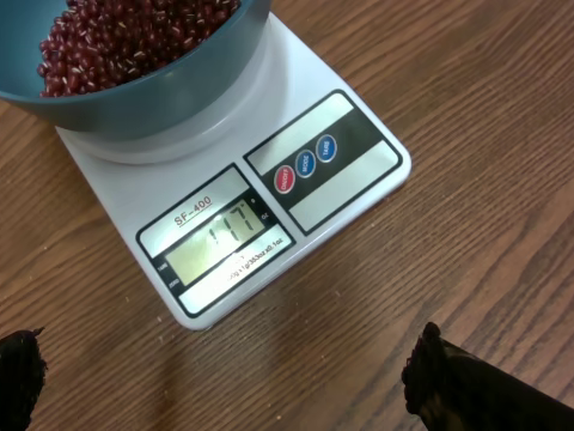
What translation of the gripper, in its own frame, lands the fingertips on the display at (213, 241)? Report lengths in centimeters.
left: 0.9 cm, down: 3.0 cm and forward: 10.8 cm
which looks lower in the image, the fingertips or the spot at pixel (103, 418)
the spot at pixel (103, 418)
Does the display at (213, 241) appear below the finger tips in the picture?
no
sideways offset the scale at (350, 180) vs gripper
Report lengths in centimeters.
right: 6.4 cm
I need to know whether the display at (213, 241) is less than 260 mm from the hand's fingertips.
yes
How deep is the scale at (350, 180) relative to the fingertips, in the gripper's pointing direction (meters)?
0.123 m
